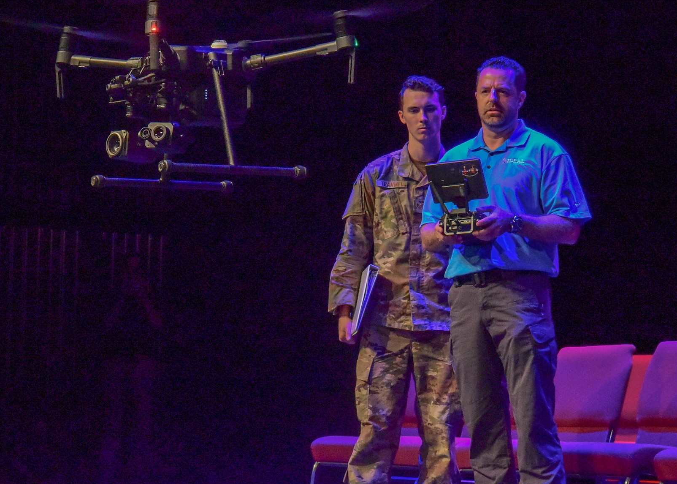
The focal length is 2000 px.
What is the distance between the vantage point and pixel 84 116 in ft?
35.3

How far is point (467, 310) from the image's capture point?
214 inches

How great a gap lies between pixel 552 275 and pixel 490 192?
309mm

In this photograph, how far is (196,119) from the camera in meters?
6.06

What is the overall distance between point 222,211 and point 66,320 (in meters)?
1.21

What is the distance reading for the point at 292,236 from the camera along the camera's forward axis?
11.2m

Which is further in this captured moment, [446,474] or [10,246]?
[10,246]

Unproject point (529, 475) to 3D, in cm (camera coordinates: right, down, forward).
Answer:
(49, 60, 513)

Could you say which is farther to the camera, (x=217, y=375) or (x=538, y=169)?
(x=217, y=375)

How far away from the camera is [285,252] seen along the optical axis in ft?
36.8

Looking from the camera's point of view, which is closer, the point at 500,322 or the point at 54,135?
the point at 500,322

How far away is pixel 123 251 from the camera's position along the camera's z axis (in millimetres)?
11009

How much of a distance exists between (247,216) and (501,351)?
6.13m

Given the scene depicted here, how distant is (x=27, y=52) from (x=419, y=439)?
3.58 meters

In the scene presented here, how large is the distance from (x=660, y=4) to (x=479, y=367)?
452cm

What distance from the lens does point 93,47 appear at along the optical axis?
6.86m

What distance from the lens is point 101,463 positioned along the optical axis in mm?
10551

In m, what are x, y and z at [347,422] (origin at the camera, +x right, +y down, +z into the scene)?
(0.05, 0.99, 10.93)

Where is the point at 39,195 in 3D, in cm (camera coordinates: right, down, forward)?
(-158, -25, 1052)

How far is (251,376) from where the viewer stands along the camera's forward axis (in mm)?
11117

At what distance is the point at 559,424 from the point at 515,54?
297cm
